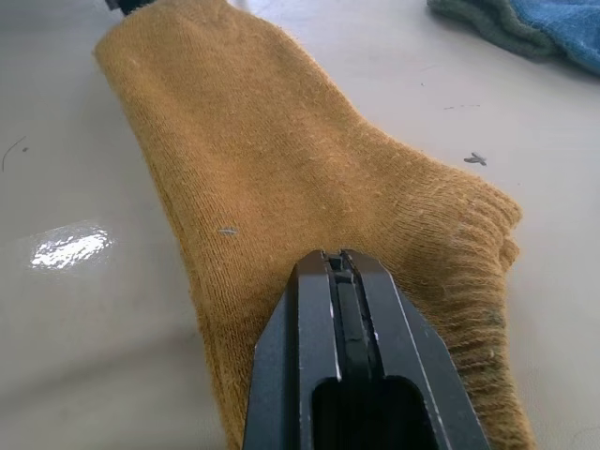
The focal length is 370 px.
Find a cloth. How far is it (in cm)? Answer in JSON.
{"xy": [272, 172], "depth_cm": 11.7}
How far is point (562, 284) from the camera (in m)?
0.11
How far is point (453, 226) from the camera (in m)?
0.09
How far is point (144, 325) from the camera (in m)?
0.10
